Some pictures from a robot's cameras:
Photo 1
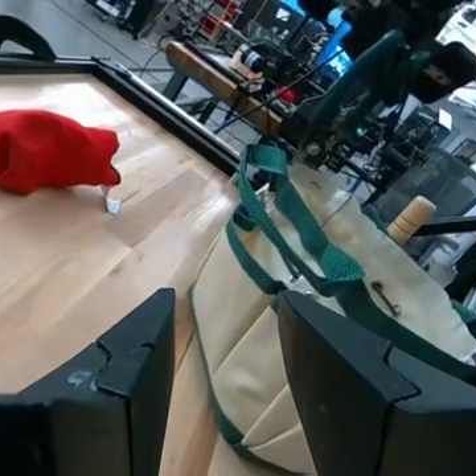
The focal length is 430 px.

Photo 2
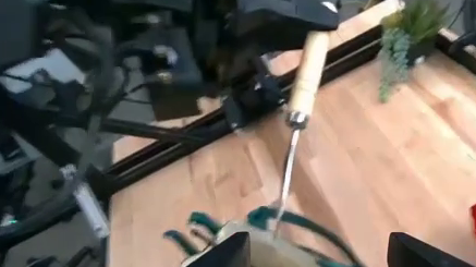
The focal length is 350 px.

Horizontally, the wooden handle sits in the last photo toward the right.
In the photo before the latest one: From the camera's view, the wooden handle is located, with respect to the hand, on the right.
